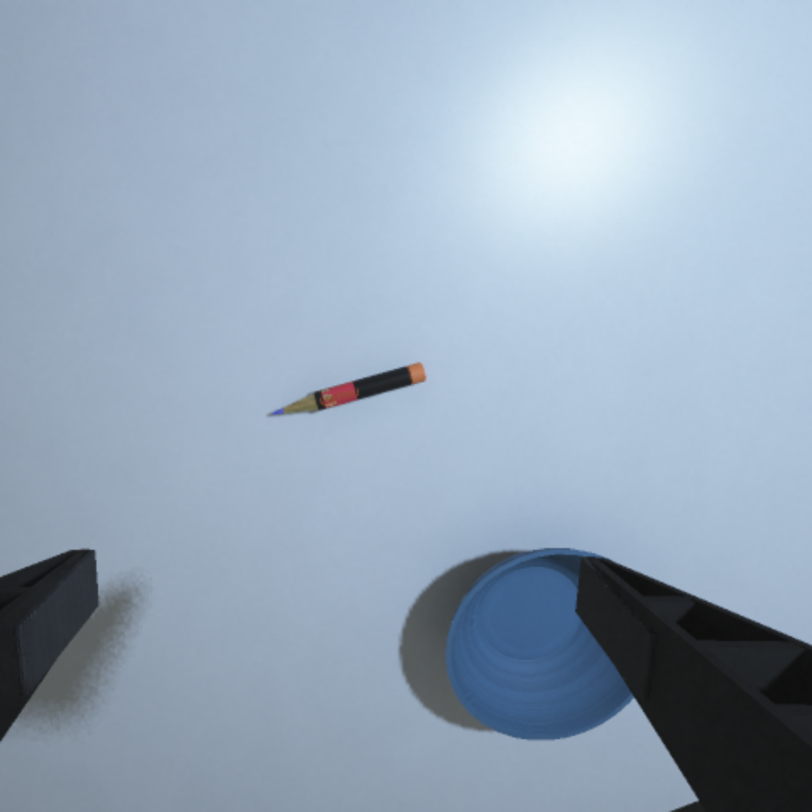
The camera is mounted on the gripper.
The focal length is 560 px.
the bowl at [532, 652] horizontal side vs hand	right
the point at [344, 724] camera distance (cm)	37
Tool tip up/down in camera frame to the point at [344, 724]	down
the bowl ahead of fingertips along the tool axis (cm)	22
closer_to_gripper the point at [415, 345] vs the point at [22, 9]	point at [415, 345]
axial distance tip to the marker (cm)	21
